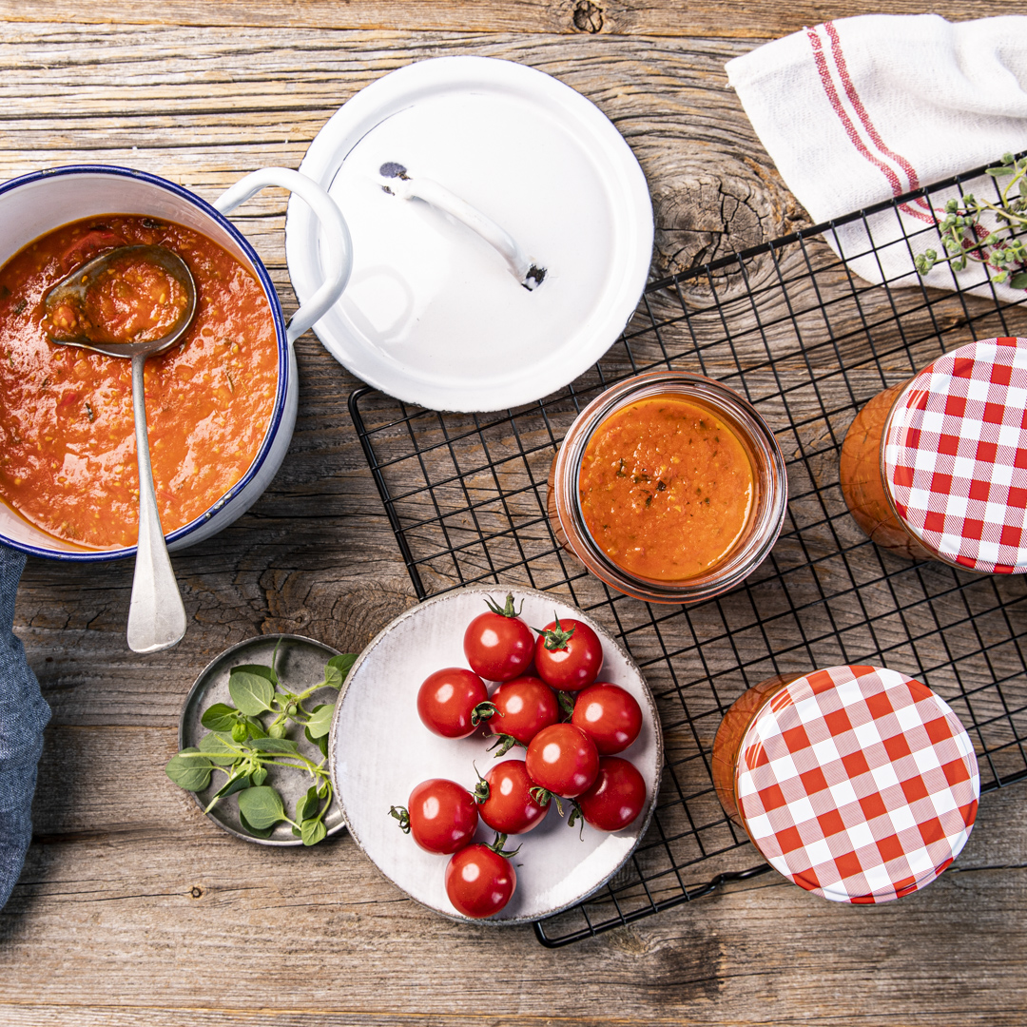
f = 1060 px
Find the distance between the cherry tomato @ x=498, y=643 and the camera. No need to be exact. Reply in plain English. Looking through the camera, the cherry tomato @ x=498, y=643 is about 41 centimetres away.
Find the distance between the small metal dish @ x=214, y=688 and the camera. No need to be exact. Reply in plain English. Looking through the camera, the small metal dish @ x=214, y=688 is about 47 centimetres away.
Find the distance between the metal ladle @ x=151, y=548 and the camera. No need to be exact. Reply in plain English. Looking through the camera, the metal ladle @ x=151, y=548 is about 38 centimetres away.
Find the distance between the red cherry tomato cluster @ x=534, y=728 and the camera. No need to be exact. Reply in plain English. Looking through the camera, the red cherry tomato cluster @ x=534, y=728 is about 42 centimetres away.
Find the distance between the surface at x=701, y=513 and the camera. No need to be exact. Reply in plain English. Looking through the camera, the surface at x=701, y=513 is about 42 centimetres away.
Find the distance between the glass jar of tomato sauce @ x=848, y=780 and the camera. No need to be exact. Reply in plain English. Looking through the camera, the glass jar of tomato sauce @ x=848, y=780 is about 41 centimetres away.
